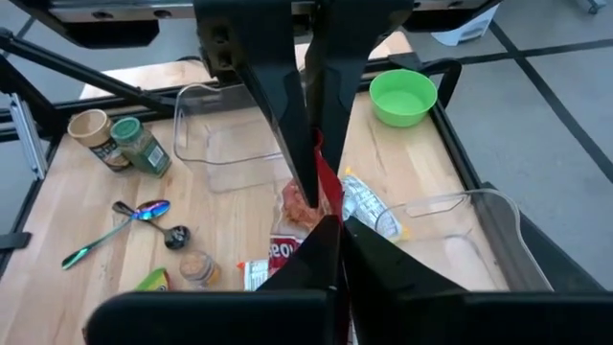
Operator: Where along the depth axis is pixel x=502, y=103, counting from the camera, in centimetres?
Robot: Approximately 176.5 centimetres.
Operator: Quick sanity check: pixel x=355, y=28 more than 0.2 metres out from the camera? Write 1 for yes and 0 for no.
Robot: 0
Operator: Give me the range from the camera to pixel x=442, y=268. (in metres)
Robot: Around 0.426 metres.
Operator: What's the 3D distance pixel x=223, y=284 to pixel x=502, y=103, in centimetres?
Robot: 190.3 centimetres or so.
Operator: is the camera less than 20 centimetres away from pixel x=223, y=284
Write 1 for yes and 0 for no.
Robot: 0
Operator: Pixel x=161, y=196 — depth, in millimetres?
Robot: That's 521 millimetres.
